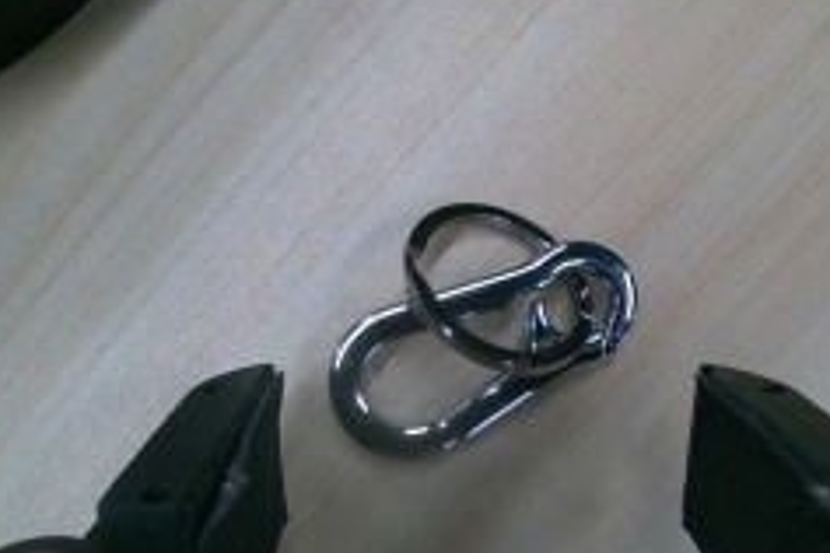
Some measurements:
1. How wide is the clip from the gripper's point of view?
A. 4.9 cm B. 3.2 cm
B
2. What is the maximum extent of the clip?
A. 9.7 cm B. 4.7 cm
B
